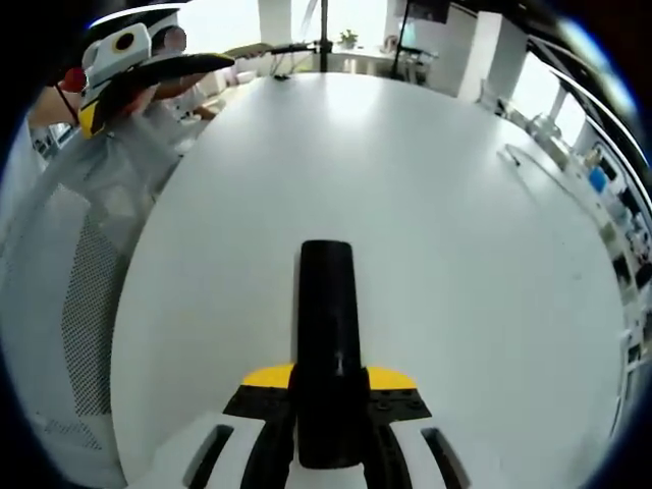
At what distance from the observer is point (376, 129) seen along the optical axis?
273mm

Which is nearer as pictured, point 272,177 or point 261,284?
point 261,284

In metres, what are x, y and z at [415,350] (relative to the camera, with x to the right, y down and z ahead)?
(0.060, 0.061, 0.129)

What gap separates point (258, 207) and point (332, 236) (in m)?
0.075

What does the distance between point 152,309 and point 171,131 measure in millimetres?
833

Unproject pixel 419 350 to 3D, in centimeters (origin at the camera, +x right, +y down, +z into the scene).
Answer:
(6.3, 6.2, 12.9)

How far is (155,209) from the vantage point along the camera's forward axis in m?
0.185

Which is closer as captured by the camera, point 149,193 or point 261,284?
point 261,284

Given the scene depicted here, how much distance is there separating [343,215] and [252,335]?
121 millimetres

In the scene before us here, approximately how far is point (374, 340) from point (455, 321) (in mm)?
68

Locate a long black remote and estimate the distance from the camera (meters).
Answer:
[328, 326], 0.112 meters

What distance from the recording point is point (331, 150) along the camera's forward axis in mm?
235

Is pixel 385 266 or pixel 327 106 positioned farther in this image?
pixel 327 106

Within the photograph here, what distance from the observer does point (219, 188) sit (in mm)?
198

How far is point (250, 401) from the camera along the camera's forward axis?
0.069m

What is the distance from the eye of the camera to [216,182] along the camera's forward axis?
203mm

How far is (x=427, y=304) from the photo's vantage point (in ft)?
0.478

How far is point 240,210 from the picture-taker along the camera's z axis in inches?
7.22
